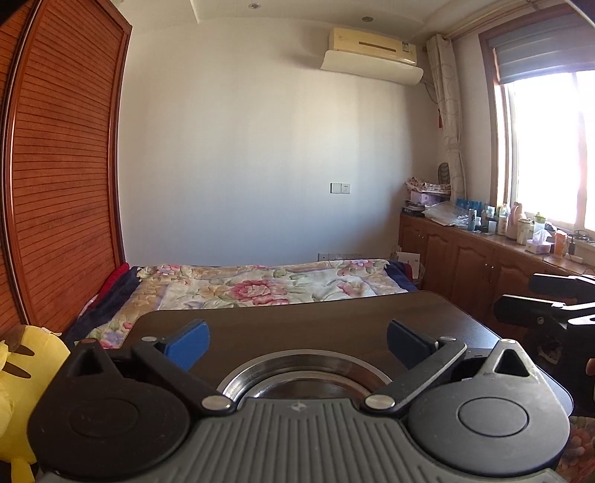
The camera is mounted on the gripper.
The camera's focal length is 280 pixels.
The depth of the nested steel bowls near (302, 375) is 0.27 metres.
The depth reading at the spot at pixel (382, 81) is 2.00 metres.
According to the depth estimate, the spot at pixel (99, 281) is 0.97 metres from the camera.
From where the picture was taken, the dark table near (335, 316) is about 0.52 metres away.
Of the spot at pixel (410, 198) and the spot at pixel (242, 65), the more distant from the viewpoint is the spot at pixel (410, 198).
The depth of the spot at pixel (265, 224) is 2.20 metres.
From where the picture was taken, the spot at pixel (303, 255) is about 2.32 metres away.
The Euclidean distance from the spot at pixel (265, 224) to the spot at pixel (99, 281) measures 1.41 metres.
